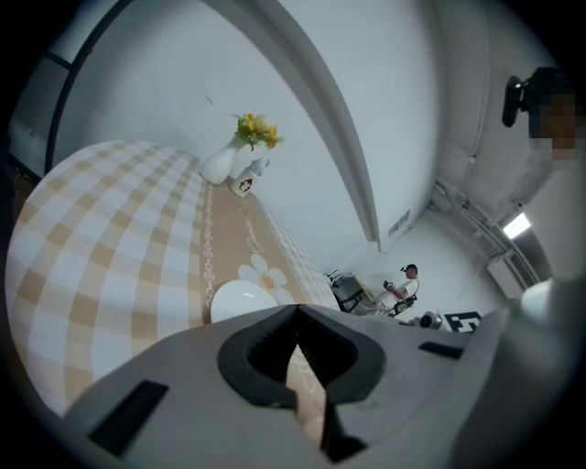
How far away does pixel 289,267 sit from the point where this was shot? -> Estimated at 18.5 in.
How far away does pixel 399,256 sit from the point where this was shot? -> Estimated at 93.9 in.
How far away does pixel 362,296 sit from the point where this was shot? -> Estimated at 89.6 in.
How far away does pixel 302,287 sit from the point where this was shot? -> Estimated at 16.9 in.
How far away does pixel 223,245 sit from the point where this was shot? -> Estimated at 11.4 in.
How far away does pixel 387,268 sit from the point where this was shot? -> Estimated at 97.2 in.
